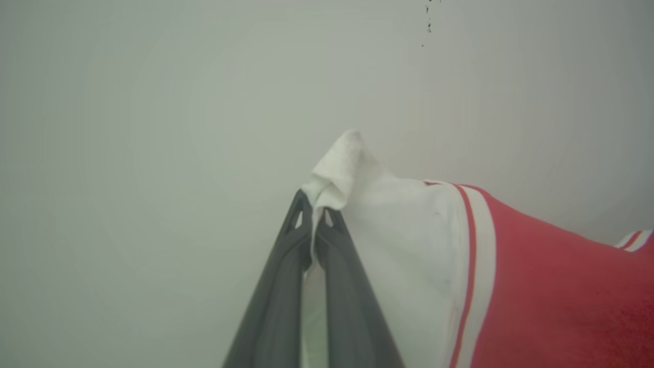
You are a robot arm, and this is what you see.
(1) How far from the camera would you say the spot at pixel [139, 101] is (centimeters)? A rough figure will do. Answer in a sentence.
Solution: Looking through the camera, the spot at pixel [139, 101] is about 34 centimeters away.
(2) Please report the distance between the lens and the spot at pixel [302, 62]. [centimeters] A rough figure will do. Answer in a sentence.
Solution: Looking through the camera, the spot at pixel [302, 62] is about 39 centimeters away.
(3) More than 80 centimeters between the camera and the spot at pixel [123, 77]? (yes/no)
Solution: No.
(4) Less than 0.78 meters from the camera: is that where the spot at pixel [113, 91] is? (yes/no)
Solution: Yes.
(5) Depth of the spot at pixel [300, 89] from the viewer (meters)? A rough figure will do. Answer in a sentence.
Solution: In this image, the depth of the spot at pixel [300, 89] is roughly 0.40 meters.
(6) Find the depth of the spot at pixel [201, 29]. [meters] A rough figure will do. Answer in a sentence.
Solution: The distance between the lens and the spot at pixel [201, 29] is 0.35 meters.
